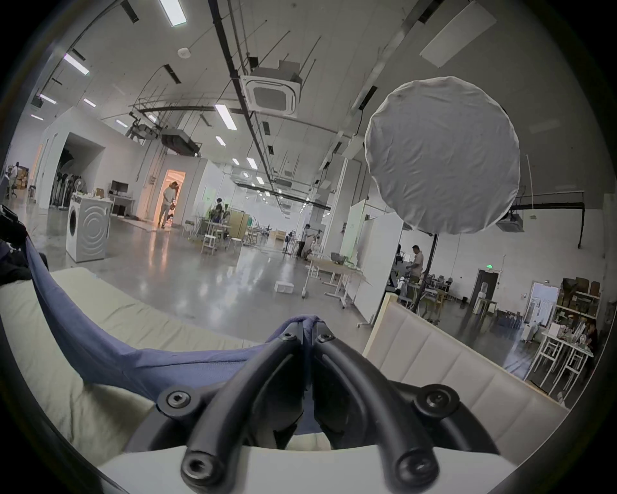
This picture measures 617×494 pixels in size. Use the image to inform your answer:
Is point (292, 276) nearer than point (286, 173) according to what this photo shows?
Yes

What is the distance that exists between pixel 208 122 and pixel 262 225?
4746 millimetres

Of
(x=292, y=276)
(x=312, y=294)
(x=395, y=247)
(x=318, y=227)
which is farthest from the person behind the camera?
(x=318, y=227)

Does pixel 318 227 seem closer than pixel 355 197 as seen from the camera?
No

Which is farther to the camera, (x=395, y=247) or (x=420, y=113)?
(x=395, y=247)

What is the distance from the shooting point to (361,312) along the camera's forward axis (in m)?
2.843

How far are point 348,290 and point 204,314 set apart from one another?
2928 mm

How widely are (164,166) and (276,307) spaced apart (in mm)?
7376

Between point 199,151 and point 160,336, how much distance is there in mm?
7790

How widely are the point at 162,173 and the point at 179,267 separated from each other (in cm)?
553.5

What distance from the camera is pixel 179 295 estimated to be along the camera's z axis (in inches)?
71.49

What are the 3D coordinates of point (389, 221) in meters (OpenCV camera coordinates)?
(1.310, -0.416, 2.752)

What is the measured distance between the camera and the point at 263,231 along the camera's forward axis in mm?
6736

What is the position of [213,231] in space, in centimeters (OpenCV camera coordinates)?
(-303.8, -50.4, 533.2)

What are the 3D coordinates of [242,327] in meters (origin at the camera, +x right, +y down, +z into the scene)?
(-0.678, 0.819, 1.676)

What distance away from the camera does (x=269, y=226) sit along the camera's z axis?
7093 millimetres

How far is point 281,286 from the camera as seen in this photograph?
3.074m

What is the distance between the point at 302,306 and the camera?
2.760 m

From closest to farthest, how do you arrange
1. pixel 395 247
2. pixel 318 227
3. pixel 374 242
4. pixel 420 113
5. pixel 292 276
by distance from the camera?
pixel 420 113 < pixel 395 247 < pixel 374 242 < pixel 292 276 < pixel 318 227

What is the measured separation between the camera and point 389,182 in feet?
2.915

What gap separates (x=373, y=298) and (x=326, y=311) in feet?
2.525

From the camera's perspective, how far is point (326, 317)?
8.283 ft

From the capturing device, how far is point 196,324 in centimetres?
141.9
